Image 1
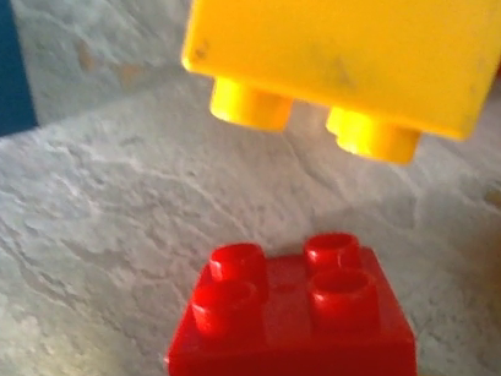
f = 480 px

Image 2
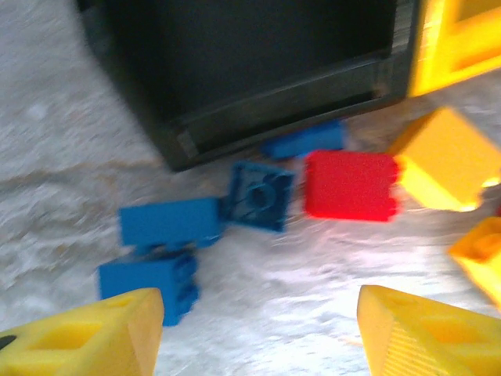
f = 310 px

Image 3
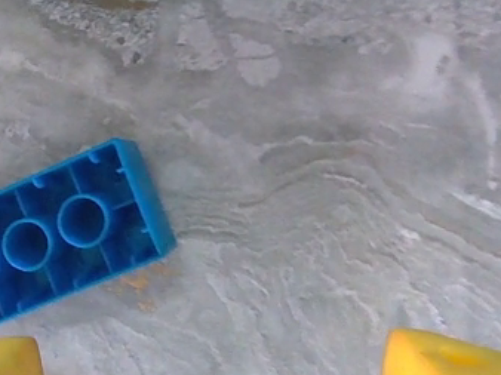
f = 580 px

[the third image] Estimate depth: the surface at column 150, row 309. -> 16.6 centimeters
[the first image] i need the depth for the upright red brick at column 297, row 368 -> 6.0 centimeters
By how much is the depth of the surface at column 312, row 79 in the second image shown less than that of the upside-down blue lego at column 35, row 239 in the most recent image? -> 2.1 centimeters
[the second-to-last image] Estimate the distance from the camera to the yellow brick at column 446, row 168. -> 13.8 centimeters
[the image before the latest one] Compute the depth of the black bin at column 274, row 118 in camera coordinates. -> 14.1 centimeters
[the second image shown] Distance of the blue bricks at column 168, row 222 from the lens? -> 14.7 centimeters
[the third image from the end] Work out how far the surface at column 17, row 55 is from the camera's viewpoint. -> 8.2 centimeters
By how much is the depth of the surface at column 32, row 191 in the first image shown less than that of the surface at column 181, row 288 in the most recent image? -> 7.6 centimeters
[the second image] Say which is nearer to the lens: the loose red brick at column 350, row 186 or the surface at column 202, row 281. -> The loose red brick at column 350, row 186
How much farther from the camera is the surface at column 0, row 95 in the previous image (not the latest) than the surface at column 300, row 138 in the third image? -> 2.6 centimeters
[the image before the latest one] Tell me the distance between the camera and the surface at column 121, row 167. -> 18.1 centimeters
